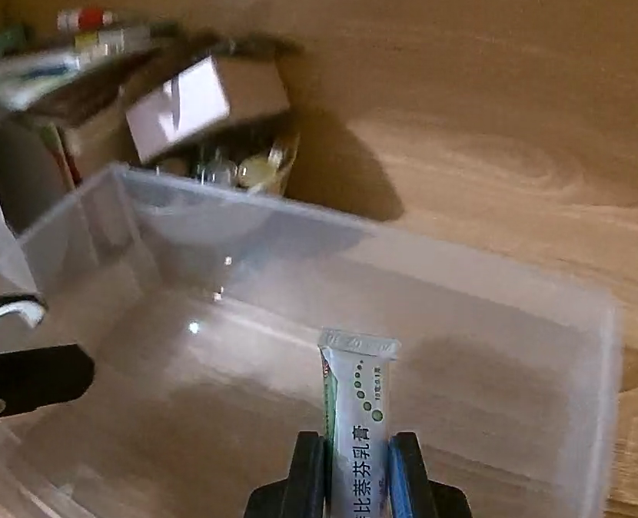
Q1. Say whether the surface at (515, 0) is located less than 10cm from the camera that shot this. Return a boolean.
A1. false

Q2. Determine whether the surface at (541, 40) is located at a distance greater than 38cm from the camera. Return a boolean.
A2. false

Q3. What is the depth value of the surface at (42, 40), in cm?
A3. approximately 34.6cm

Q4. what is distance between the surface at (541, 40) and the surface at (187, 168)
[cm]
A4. approximately 20.7cm

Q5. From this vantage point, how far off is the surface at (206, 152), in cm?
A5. approximately 27.2cm

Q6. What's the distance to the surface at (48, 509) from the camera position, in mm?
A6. approximately 173mm

